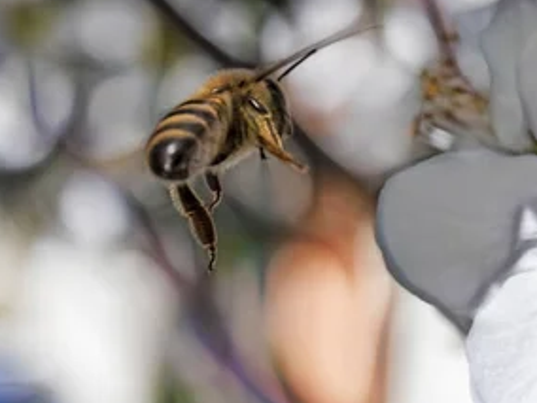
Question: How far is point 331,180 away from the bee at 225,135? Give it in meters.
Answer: 0.069

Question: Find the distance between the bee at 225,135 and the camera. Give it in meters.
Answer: 0.123

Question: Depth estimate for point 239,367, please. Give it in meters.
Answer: 0.192

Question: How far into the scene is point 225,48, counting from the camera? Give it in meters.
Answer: 0.193

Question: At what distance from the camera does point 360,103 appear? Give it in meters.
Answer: 0.190

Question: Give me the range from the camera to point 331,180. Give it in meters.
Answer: 0.191

